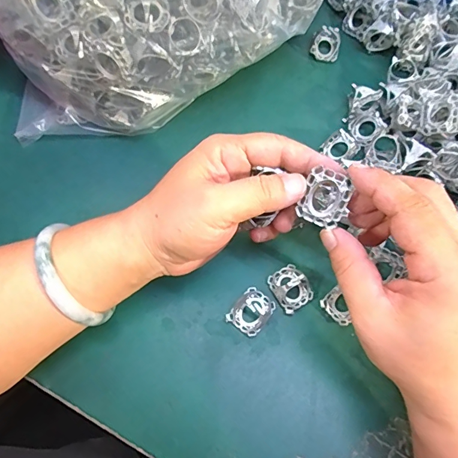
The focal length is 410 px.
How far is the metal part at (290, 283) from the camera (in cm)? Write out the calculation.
Endpoints: (279, 269), (303, 306)
True span ~ 3.1 cm
Span in the image = sqrt((303 - 279)**2 + (306 - 269)**2) = 44 px
Distance = focal length * true span / span in the image = 410 * 3.1 / 44 = 28.9 cm
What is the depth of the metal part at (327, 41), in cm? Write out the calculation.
Endpoints: (325, 25), (325, 62)
True span ~ 3.4 cm
Span in the image = 62 - 25 = 37 px
Distance = focal length * true span / span in the image = 410 * 3.4 / 37 = 37.7 cm
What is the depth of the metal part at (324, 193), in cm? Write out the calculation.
Endpoints: (344, 171), (322, 228)
True span ~ 3.4 cm
Span in the image = sqrt((344 - 322)**2 + (228 - 171)**2) = 61 px
Distance = focal length * true span / span in the image = 410 * 3.4 / 61 = 22.9 cm
